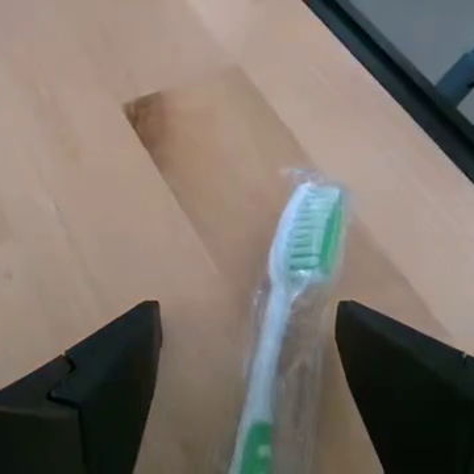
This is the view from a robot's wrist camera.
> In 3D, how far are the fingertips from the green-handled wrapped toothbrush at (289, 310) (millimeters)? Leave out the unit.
11
